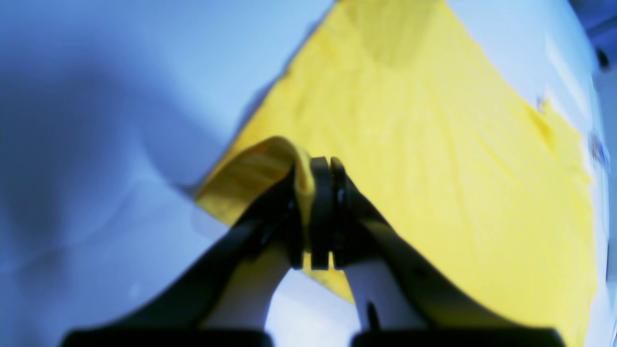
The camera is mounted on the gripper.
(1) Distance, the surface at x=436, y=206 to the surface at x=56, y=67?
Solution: Close to 321 millimeters.
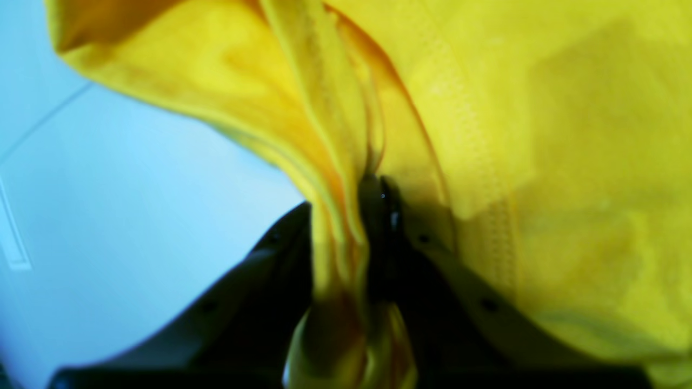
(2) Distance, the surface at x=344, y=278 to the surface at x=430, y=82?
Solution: Close to 69 millimeters.
